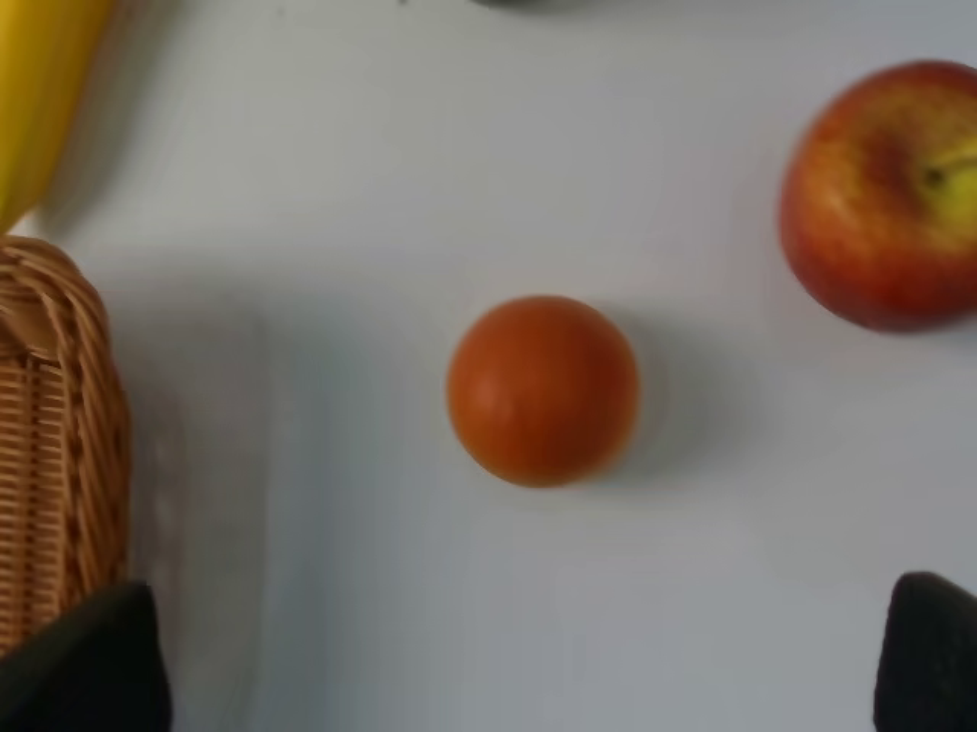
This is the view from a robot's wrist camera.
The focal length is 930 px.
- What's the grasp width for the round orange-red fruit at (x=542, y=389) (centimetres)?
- 6.8 cm
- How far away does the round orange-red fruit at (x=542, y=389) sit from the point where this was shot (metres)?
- 0.315 m
